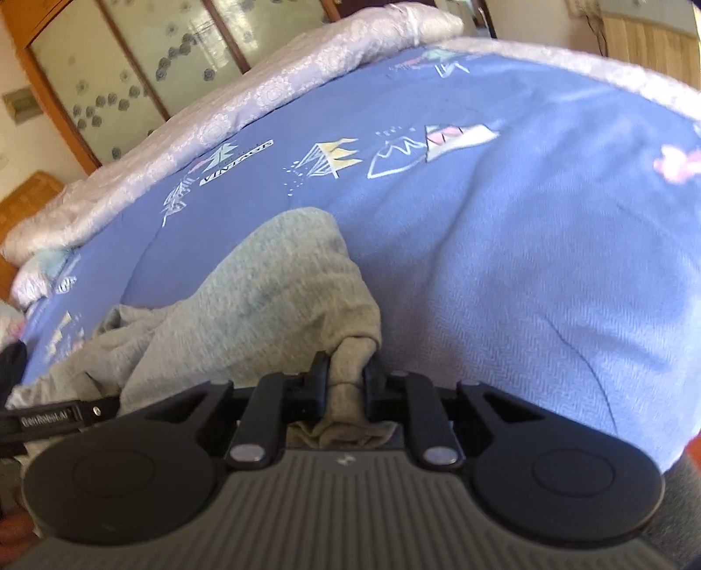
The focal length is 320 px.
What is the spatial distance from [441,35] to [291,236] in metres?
0.92

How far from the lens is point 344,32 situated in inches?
27.53

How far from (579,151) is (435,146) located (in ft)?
0.47

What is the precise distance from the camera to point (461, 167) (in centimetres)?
25.2

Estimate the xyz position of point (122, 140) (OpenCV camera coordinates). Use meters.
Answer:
(-1.526, -0.976, 1.712)

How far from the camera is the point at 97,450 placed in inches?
1.80

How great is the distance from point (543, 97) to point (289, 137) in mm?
415

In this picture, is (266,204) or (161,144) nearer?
(266,204)

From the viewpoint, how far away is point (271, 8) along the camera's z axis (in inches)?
57.93

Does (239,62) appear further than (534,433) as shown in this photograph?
Yes

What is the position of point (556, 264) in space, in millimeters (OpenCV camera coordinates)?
(117, -10, 153)

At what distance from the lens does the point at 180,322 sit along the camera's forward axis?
0.16 meters

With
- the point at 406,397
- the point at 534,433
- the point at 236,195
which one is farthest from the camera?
the point at 236,195

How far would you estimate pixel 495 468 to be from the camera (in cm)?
4.9

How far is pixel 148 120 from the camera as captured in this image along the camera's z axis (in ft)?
5.61

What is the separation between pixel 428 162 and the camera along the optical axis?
10.77 inches

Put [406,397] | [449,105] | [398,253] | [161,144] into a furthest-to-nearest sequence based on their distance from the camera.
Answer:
[161,144] → [449,105] → [398,253] → [406,397]

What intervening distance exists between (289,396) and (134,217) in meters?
0.79

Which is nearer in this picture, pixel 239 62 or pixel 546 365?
pixel 546 365

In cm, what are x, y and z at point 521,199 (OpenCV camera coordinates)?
(12.2, -5.7, 19.7)

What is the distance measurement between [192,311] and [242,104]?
0.78 meters

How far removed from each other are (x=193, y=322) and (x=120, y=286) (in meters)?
0.38

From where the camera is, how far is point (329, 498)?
4.5 cm
